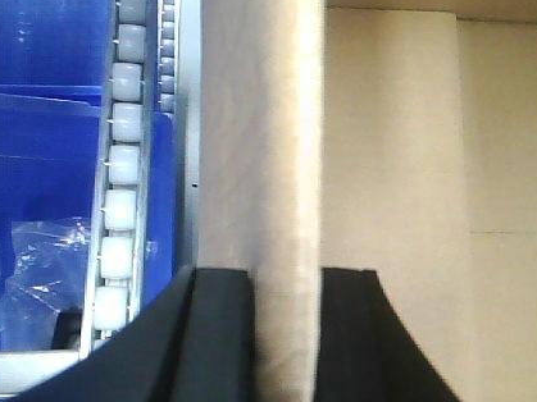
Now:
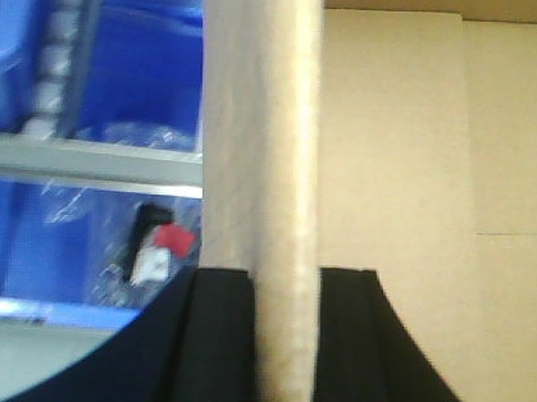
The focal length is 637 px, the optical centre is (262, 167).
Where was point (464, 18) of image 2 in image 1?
[458, 17]
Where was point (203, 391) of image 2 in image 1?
on the gripper
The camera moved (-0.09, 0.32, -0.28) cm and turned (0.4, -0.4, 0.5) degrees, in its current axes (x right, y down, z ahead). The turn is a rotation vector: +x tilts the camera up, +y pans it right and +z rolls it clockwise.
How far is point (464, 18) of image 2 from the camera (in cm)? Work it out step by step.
Match in image 1: (458, 17)
Lens distortion: small
Corrected for the turn = (458, 17) rotated by (-0.4, 0.4, -0.5) degrees = (461, 20)
Shift in x = 461 − 464 = -3 px, too small to triangulate
Estimated depth ≈ 36.1 cm
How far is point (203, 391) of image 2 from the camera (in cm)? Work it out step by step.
Match in image 1: it moves with the camera, so can't triangulate
Estimated depth ≈ 8.1 cm
